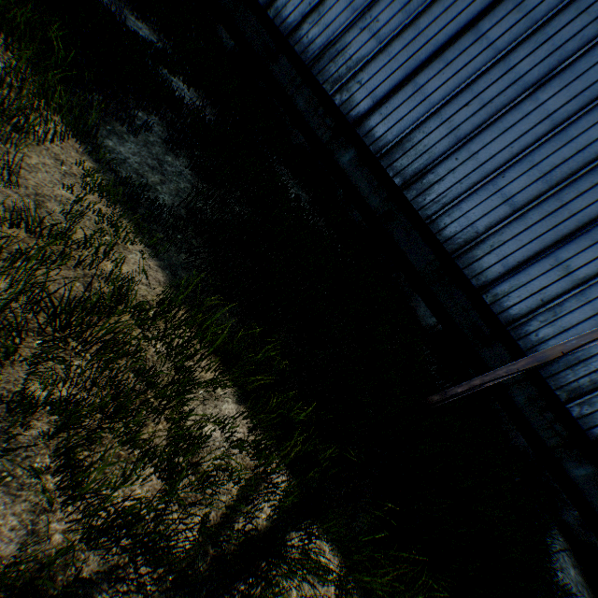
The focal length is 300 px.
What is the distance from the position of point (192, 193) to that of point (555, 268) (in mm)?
10679

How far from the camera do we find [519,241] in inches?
374

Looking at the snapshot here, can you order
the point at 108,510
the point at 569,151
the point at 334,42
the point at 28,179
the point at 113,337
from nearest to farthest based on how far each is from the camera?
1. the point at 108,510
2. the point at 113,337
3. the point at 28,179
4. the point at 569,151
5. the point at 334,42

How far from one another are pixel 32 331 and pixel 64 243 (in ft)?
3.32

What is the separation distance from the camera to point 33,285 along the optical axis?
240 cm

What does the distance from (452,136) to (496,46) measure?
2829 millimetres

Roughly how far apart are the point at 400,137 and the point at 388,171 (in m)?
1.11

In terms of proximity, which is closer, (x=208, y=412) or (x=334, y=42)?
(x=208, y=412)

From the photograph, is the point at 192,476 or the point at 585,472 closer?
the point at 192,476

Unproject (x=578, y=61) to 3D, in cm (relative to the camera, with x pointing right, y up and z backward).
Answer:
(822, 698, -878)

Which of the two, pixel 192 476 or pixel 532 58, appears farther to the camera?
pixel 532 58

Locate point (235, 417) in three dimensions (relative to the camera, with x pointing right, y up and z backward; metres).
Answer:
(-0.66, -1.24, -3.13)

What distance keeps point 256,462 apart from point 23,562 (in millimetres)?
1858

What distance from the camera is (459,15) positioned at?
376 inches

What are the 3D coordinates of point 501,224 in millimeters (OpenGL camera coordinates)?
(6433, 2362, -9508)

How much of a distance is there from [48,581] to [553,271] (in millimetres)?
12262

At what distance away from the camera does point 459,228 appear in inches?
392

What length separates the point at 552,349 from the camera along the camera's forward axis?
5234 millimetres

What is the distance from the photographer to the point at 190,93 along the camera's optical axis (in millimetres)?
7402

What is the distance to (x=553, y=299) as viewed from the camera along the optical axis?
30.7 feet

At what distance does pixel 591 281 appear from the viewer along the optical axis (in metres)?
8.95

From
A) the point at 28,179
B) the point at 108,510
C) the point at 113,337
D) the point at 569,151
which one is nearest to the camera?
the point at 108,510

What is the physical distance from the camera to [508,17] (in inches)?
362
